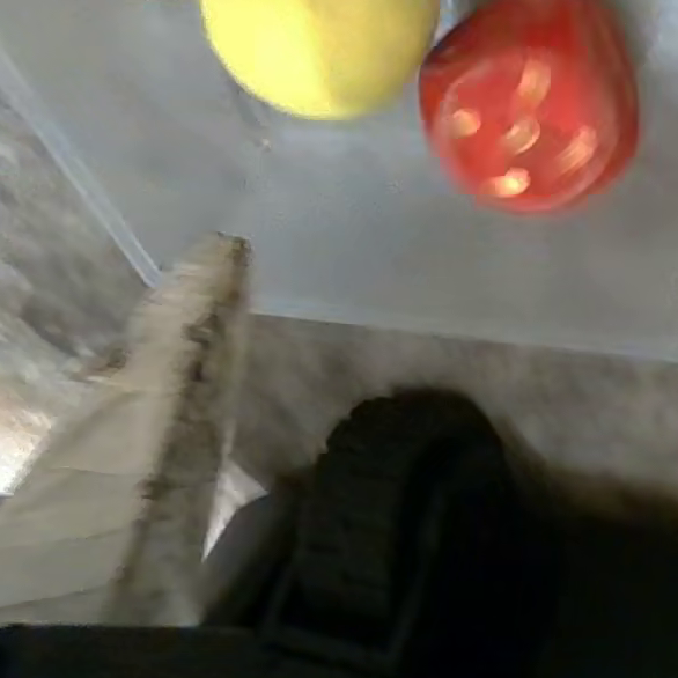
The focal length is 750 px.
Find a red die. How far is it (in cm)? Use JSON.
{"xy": [527, 95], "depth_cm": 18.5}
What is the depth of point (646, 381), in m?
0.337
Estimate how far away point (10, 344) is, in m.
0.558
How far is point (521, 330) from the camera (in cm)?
34.0
